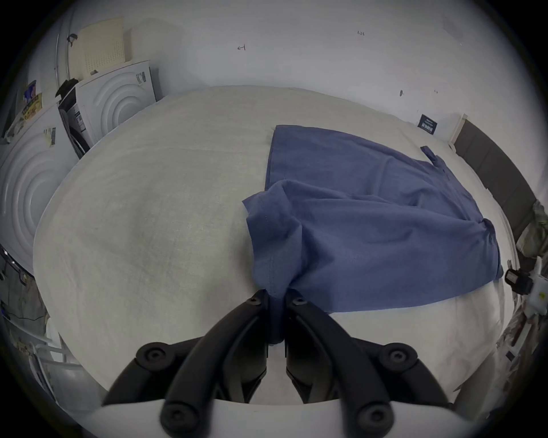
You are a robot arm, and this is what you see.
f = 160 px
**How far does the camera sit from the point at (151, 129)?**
0.307 metres

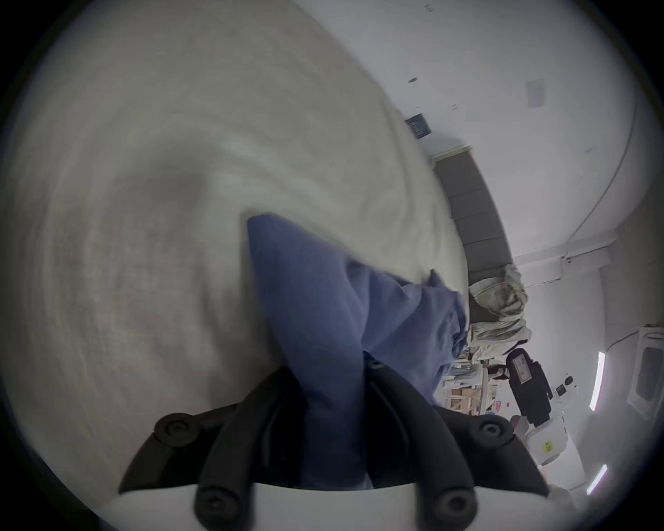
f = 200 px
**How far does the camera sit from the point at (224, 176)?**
0.084 metres

